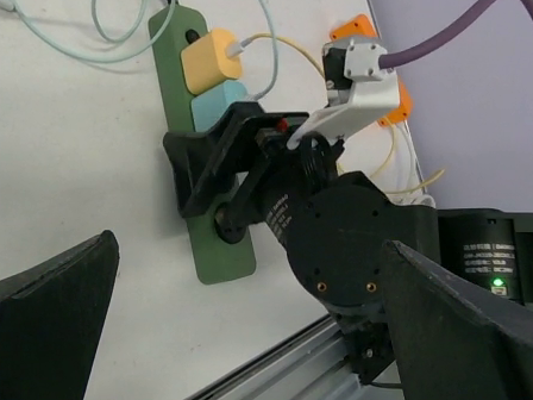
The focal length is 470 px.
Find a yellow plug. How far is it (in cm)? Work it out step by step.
Pixel: (208, 64)
Edge pixels: (201, 37), (220, 82)
Apparent span = √((220 - 201)² + (82 - 37)²) = 49 px
Real span ≈ 4.0 cm
Depth = focal length · real span / apparent span = 470 · 4.0 / 49 = 38.4 cm
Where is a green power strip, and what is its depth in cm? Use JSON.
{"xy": [221, 261], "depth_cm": 38.7}
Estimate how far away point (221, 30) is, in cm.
38.0
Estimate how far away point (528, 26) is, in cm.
67.6
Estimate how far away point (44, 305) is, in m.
0.102
